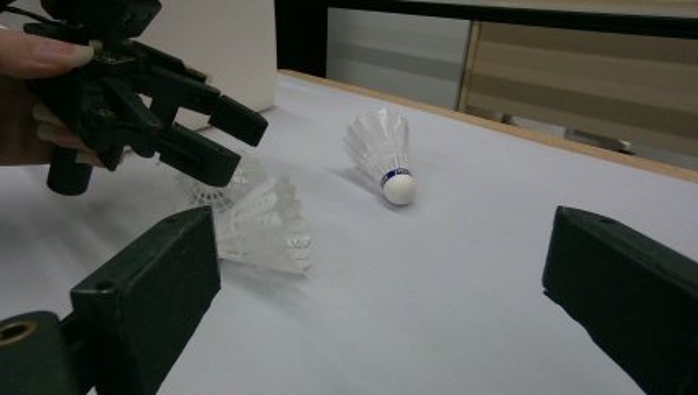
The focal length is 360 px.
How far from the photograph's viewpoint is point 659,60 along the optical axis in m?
1.07

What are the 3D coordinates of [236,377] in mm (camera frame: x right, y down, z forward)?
(-51, 82, 162)

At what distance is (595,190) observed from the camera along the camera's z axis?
1.037ft

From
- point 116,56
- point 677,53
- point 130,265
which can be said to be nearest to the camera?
point 130,265

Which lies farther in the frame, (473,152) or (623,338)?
(473,152)

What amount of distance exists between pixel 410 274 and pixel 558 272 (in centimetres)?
13.9

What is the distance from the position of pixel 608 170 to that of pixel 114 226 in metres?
0.44

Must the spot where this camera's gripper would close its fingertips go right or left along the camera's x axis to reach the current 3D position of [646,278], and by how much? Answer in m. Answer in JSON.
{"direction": "right", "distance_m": 0.047}

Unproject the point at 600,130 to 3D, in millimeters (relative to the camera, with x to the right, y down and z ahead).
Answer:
(882, -232, 1245)

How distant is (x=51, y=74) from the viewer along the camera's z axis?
0.19 m

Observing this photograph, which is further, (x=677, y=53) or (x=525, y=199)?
(x=677, y=53)

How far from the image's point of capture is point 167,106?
25.0cm

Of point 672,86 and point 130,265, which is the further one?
point 672,86

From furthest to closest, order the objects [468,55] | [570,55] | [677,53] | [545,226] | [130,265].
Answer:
[468,55] > [570,55] > [677,53] > [545,226] > [130,265]

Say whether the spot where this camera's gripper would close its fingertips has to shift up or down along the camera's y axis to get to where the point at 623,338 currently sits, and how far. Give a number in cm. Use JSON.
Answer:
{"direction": "down", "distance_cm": 2.2}

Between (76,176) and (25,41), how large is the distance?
3.95 inches

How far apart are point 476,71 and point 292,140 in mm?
1277

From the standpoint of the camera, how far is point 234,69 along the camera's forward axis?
409 millimetres

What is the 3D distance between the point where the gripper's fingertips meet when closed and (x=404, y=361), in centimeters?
9.5

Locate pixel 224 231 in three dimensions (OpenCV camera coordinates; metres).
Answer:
(-0.075, 0.021, 0.217)

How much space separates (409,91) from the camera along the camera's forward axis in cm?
161.2

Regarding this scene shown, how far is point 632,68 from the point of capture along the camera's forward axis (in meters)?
1.11

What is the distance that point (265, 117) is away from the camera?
0.46 meters

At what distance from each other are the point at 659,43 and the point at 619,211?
1.14 m

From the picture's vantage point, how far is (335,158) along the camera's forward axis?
0.36 m

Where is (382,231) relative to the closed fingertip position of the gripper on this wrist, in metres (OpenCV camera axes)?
(0.016, 0.018, 0.147)

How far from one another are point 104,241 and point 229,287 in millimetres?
105
